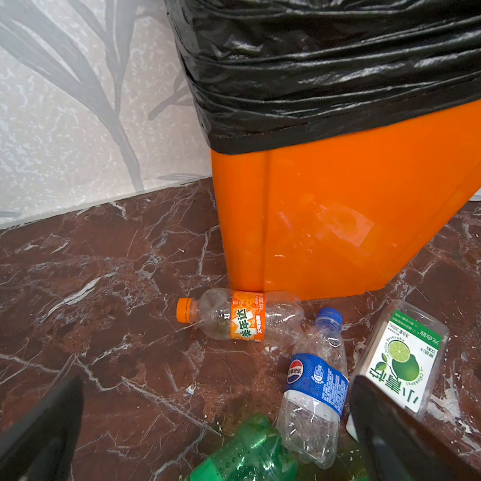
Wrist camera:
If the image gets a direction arrow showing which way the blue cap at (330, 313) must move to reach the gripper, does it point left or right?

Left.

Starting at the middle of the photo, does the path to the blue cap at (330, 313) head towards or away from the right border?

Towards.

